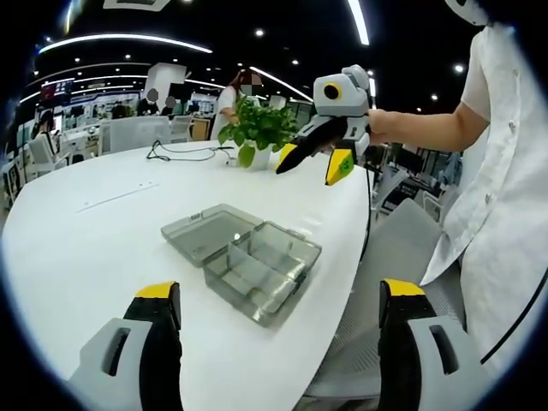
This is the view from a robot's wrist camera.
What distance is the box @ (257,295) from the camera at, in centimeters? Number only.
23.4
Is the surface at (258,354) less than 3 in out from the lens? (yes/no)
No.
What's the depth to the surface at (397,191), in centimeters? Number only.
239.7
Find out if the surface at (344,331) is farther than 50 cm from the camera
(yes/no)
No.
